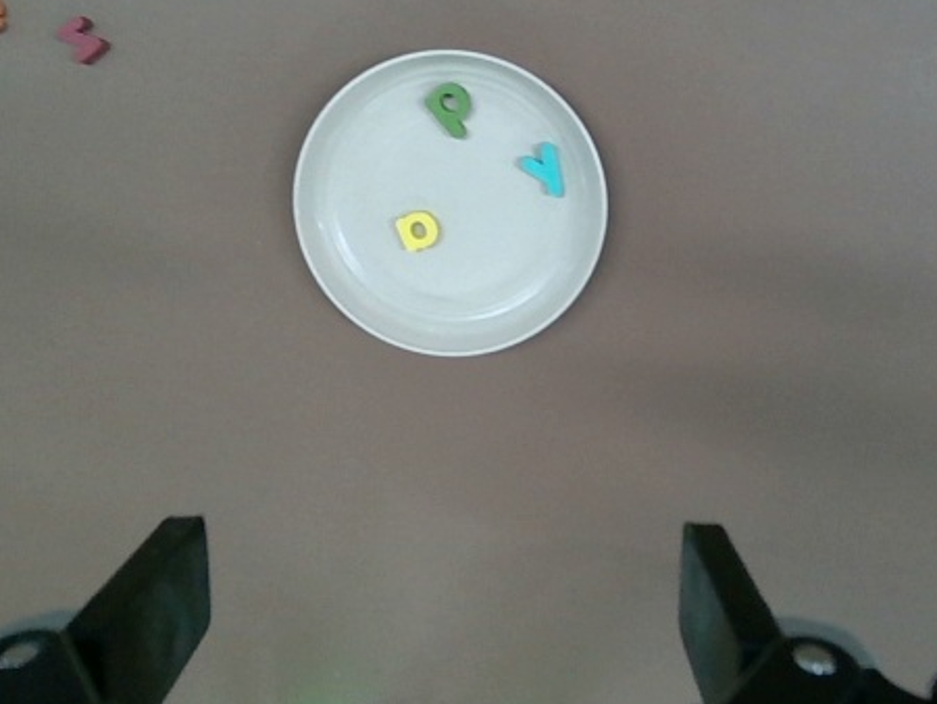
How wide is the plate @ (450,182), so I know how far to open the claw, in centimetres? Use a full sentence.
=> The real width of the plate @ (450,182) is roughly 19.9 centimetres.
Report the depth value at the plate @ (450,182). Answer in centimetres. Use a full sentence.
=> The plate @ (450,182) is at a depth of 52.9 centimetres.
